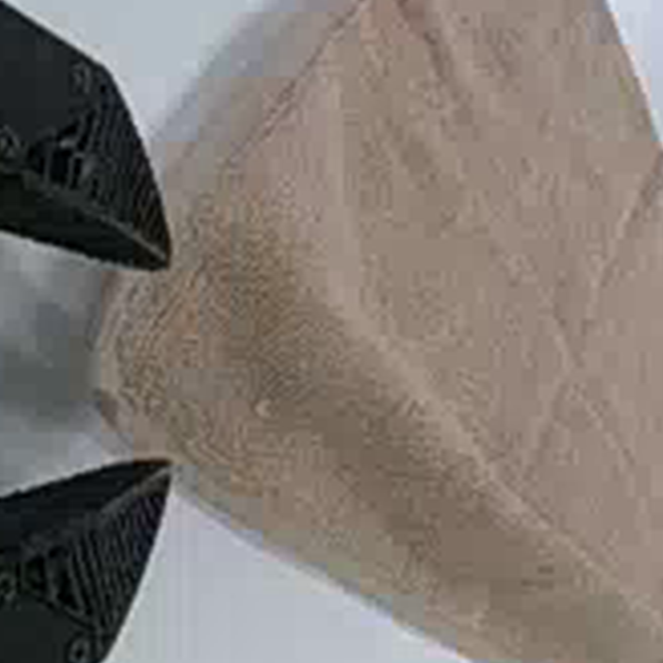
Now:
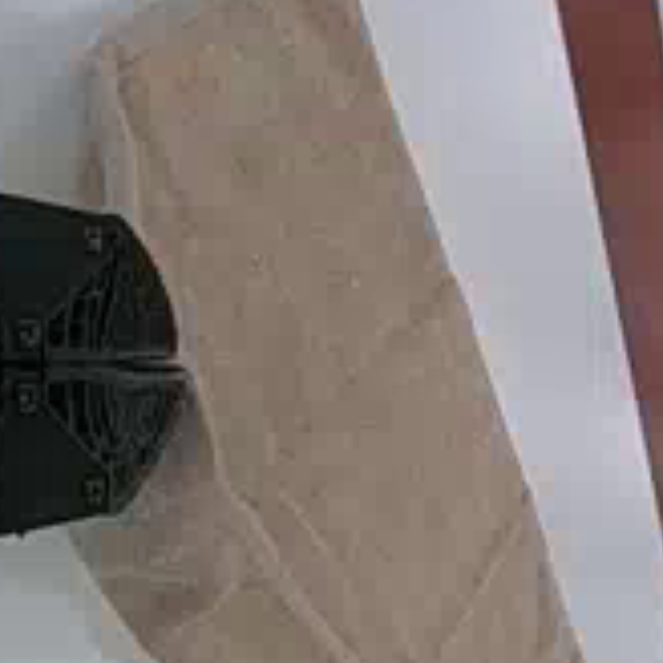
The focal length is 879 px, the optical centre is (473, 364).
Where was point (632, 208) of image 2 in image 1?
out of view
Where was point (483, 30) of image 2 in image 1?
out of view
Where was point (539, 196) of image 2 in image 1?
out of view
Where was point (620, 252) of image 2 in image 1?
out of view
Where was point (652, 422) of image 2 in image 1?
out of view
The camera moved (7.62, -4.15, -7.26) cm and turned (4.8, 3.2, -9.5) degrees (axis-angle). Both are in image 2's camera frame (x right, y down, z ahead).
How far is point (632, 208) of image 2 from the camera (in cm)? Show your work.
In image 1: out of view, so can't triangulate
Depth by eye ≈ 294.5 cm
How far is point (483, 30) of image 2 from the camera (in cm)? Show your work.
In image 1: out of view, so can't triangulate
Depth by eye ≈ 54.8 cm
